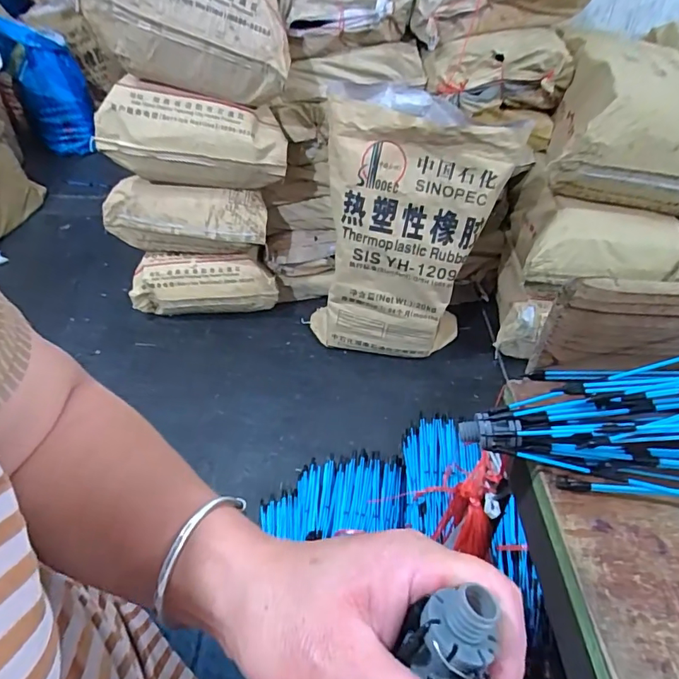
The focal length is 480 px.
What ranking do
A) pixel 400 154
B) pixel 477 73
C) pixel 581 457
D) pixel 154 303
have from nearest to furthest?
1. pixel 581 457
2. pixel 400 154
3. pixel 477 73
4. pixel 154 303

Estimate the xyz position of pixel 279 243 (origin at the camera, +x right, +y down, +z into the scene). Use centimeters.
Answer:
(-22.2, -35.7, 178.6)

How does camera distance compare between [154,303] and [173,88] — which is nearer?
[173,88]

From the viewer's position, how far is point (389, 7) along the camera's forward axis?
4.290 ft

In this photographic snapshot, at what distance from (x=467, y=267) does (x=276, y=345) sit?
2.696ft

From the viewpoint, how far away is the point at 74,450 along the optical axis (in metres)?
0.24

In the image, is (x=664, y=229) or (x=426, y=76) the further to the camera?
(x=426, y=76)

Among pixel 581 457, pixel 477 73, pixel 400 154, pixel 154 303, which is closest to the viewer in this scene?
pixel 581 457

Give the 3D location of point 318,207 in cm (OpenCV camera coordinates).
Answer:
(-7.4, -47.6, 172.5)

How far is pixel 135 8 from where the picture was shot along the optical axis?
4.120 feet

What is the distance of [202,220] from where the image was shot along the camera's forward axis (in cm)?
160.6

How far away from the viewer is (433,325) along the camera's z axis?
1489mm

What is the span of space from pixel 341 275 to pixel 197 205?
21.84 inches

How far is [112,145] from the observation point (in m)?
1.44

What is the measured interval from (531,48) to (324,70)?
1.987 feet

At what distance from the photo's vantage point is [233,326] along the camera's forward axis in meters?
1.81

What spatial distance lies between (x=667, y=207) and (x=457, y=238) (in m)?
0.60

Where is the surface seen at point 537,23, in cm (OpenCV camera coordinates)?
(56.6, -90.5, 137.0)

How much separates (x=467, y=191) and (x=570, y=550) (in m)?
1.08

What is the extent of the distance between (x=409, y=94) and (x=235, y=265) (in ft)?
2.57

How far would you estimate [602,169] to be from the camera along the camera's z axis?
1.23 m

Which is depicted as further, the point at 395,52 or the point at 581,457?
the point at 395,52

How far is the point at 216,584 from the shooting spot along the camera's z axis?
0.19m
